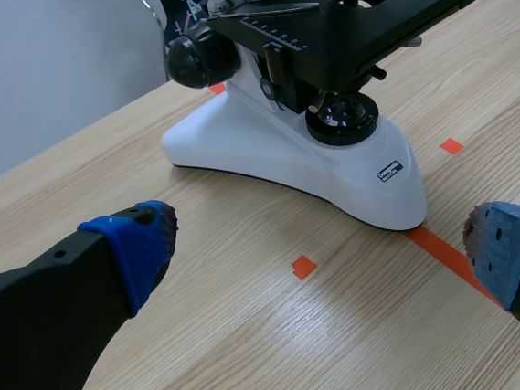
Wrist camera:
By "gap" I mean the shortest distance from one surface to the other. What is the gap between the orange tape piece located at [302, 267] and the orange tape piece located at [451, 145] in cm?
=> 19.5
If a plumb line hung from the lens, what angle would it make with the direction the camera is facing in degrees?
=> 42
